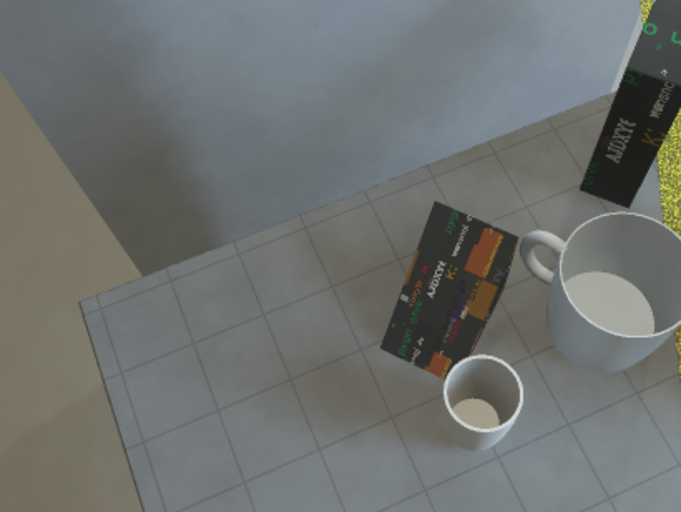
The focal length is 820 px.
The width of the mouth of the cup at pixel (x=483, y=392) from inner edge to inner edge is 4.6 cm.
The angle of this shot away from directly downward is 26°.
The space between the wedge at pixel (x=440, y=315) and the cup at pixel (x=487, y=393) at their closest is 1.1 cm.
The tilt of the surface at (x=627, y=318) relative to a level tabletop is 0°.
